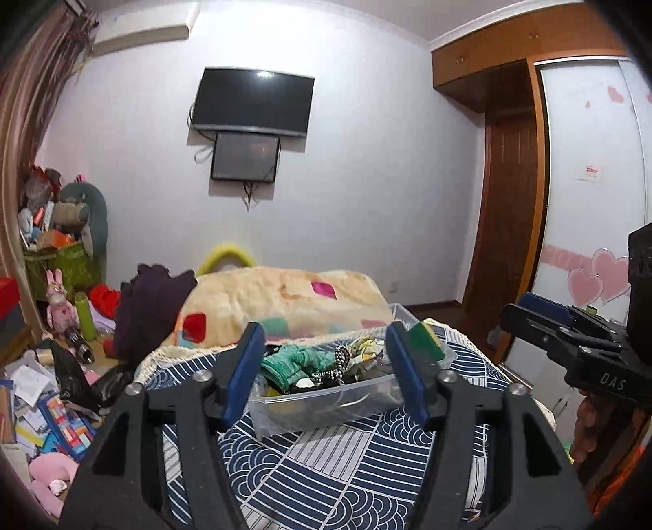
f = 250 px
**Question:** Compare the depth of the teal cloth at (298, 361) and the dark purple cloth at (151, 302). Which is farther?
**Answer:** The dark purple cloth.

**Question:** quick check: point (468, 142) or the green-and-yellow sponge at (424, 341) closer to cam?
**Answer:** The green-and-yellow sponge at (424, 341).

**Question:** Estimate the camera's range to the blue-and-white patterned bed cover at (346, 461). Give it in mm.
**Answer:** 202 mm.

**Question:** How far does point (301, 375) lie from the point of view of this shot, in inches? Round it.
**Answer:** 10 in.

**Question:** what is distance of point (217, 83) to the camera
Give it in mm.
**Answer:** 1121 mm.

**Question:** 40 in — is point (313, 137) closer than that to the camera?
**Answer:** No.

